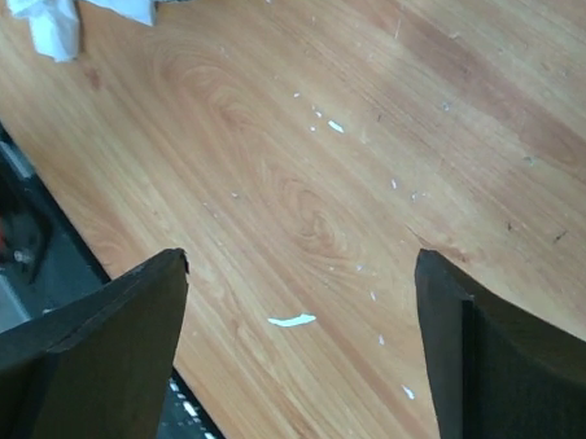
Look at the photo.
Query: What's the range from the camera to pixel (56, 163) (centimeters)? Digits only.
Result: 42.5
Query: Would you say pixel (44, 402) sits under 12 cm away from the camera?
Result: Yes
Query: I'm trying to figure out if pixel (284, 34) or pixel (55, 240) is closer to the camera. Which?
Result: pixel (284, 34)
